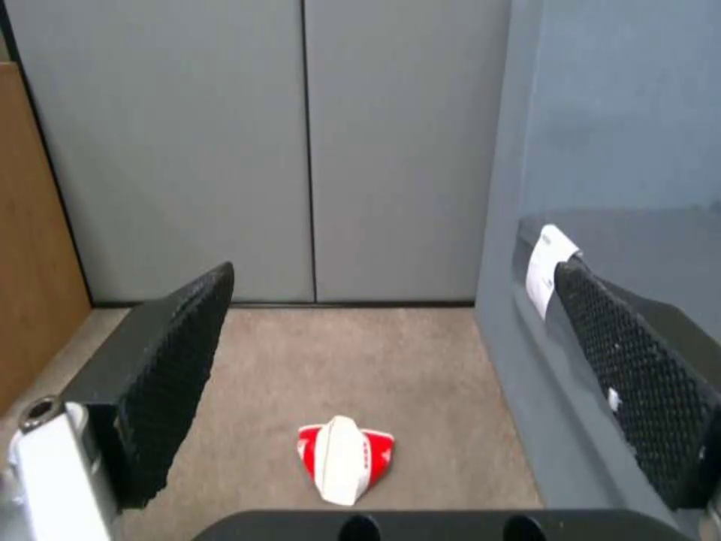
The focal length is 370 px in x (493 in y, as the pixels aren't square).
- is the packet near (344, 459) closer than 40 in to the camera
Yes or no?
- yes
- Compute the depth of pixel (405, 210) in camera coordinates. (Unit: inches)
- around 34.5 in
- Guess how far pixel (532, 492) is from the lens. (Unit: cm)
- around 59.3 cm
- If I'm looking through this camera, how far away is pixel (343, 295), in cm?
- around 96.9 cm
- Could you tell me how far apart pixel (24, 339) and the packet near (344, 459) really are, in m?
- around 0.702 m
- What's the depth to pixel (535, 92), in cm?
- around 59.9 cm
